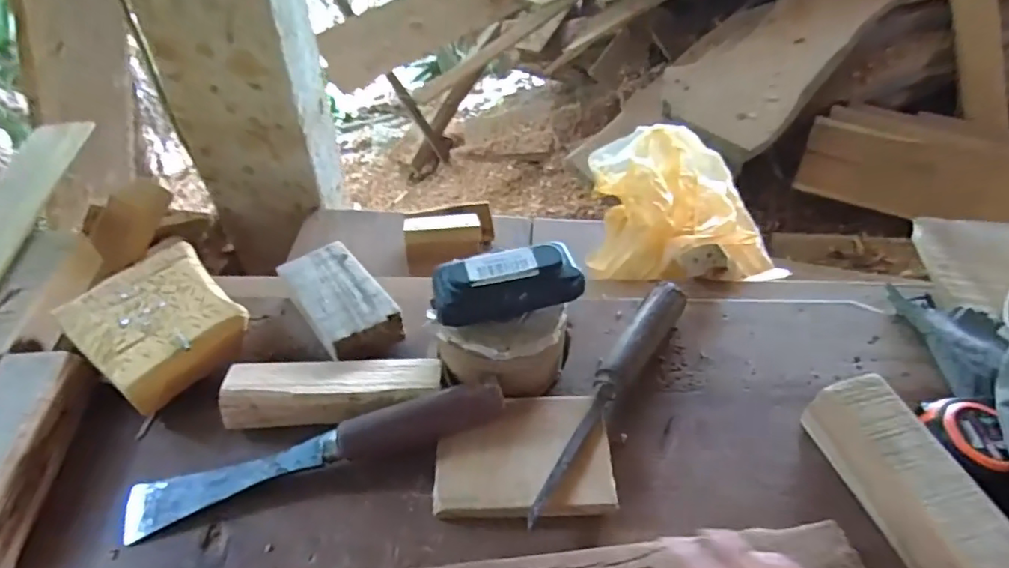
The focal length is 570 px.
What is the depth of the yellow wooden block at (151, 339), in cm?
47.1
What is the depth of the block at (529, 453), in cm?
40.5
